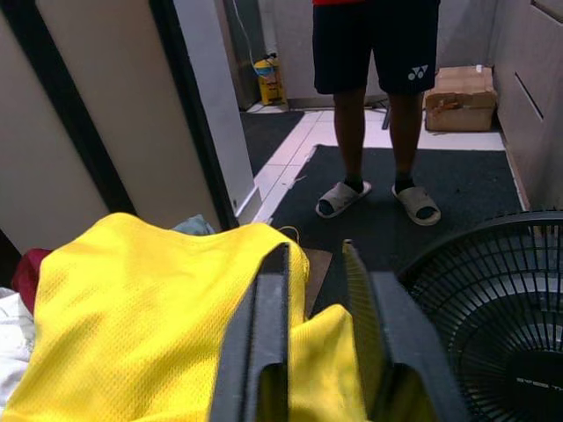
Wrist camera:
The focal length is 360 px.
- Between pixel (353, 134) and pixel (150, 269), which is nearer the lens? Tell me briefly.
- Going with pixel (150, 269).
- how far past pixel (454, 336) is pixel (237, 148), depth-wise
Tell me briefly.
- Pixel (237, 148) is 829 mm farther back.
- At what distance from the camera does pixel (351, 184) appear? Tell me briefly.
- Depth: 1285 mm.
- How far from the camera would you say pixel (511, 203) is? Tell me briefly.
- About 1153 mm.
- Give an estimate of the distance between pixel (237, 148) and pixel (150, 269). Tell me briefly.
- Estimated: 1053 mm.
- Quick sanity check: pixel (281, 265) more than 60 mm out from the camera?
- Yes
